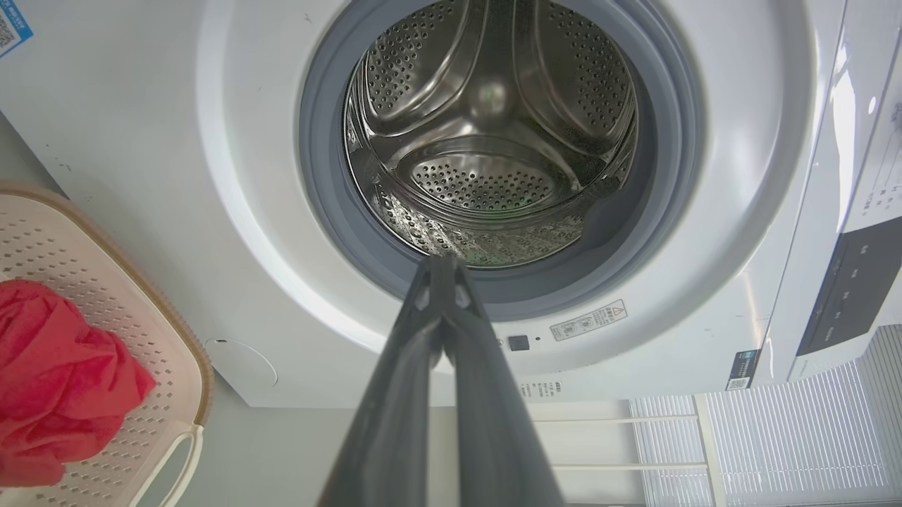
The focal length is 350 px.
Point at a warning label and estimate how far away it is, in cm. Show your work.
Location: (609, 314)
Edges: (553, 335), (625, 307)
Size in pixels = √((625 - 553)² + (335 - 307)²) = 77 px
Physical size ≈ 8.2 cm
Distance = focal length · physical size / size in pixels = 350 · 8.2 / 77 = 37.3 cm
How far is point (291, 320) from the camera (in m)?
0.422
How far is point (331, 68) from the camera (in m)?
0.276
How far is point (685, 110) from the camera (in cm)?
25.5
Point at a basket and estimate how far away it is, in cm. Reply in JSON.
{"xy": [58, 252], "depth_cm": 30.8}
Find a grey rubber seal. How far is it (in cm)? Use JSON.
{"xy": [540, 287], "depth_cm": 38.5}
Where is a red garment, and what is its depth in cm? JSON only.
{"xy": [73, 377], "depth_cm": 29.0}
